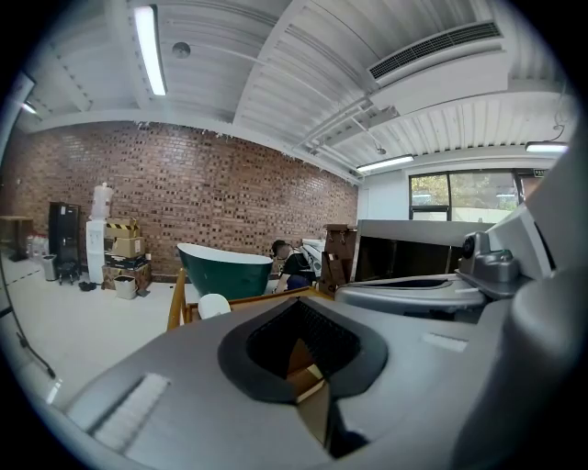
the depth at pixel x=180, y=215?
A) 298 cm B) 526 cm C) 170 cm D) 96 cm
C)
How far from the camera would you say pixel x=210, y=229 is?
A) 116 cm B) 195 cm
B)
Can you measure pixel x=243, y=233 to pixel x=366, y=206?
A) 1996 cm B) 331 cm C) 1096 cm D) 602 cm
B)
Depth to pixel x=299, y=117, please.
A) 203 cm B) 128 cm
A)
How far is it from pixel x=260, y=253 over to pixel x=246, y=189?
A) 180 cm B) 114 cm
B)
